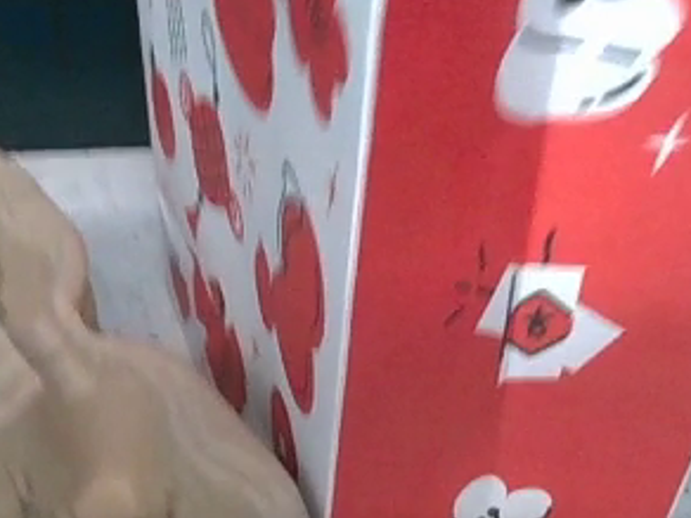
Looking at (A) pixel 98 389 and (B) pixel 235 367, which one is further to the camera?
(B) pixel 235 367

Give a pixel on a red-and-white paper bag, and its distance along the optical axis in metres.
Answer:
[562,235], 0.193 metres

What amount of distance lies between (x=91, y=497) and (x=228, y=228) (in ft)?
0.303

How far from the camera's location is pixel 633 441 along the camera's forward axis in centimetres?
24.7

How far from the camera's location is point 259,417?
285 millimetres

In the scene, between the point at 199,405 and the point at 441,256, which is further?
the point at 199,405

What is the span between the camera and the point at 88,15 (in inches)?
18.85

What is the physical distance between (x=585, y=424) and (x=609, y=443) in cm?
1.4

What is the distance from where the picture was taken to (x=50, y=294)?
0.263 meters

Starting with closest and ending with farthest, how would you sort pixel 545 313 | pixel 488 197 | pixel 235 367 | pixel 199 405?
1. pixel 488 197
2. pixel 545 313
3. pixel 199 405
4. pixel 235 367

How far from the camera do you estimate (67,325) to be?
0.253 meters

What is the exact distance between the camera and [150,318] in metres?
0.412

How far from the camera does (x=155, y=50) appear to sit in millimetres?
333

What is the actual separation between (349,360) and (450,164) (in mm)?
46

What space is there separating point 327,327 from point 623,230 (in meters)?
0.063

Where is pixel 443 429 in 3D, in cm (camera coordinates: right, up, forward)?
(2.2, -3.9, 21.7)

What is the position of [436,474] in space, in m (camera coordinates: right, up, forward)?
(0.022, -0.052, 0.226)

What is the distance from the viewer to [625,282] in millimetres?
208
